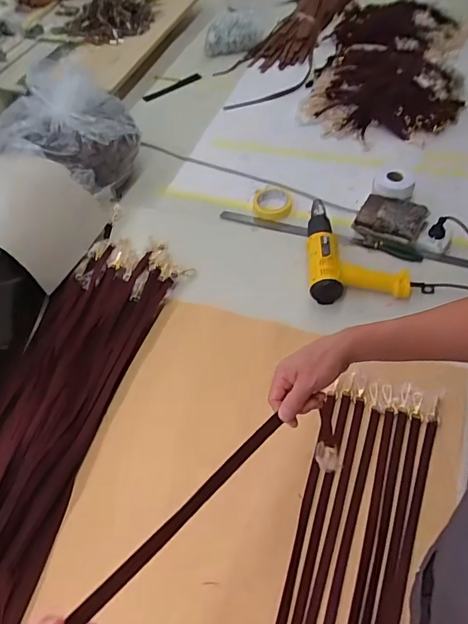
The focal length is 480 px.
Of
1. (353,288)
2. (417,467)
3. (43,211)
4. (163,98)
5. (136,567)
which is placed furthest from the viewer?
(163,98)

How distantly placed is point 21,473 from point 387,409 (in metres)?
0.635

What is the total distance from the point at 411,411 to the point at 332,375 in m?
0.344

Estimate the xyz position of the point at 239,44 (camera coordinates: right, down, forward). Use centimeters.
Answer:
(1.8, -97.6, 175.2)

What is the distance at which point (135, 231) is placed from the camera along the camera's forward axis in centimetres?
117.9

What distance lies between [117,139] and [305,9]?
1.050m

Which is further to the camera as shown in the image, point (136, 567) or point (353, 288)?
point (353, 288)

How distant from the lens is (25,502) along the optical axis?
31.24 inches

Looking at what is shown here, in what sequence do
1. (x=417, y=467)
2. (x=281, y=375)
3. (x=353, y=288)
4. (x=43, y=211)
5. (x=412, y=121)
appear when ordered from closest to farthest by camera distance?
(x=281, y=375), (x=417, y=467), (x=353, y=288), (x=43, y=211), (x=412, y=121)

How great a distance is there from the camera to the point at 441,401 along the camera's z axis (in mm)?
827

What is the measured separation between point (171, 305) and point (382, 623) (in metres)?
0.678

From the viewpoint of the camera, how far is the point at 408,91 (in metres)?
1.330

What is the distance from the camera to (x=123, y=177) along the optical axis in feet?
4.224

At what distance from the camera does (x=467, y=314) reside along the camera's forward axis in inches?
21.20

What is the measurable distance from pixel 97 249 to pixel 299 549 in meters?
0.764

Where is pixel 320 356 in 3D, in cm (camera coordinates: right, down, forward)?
(10.2, 5.2, 56.8)

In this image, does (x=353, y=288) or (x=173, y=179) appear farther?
(x=173, y=179)

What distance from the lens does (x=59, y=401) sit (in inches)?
34.41

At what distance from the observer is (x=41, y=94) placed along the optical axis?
4.016 feet

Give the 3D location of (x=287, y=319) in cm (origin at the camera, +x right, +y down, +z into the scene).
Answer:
(11.2, 1.5, 100.3)

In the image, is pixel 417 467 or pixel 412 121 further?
pixel 412 121

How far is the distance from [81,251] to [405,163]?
86.8cm

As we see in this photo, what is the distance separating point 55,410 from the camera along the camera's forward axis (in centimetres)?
86.5
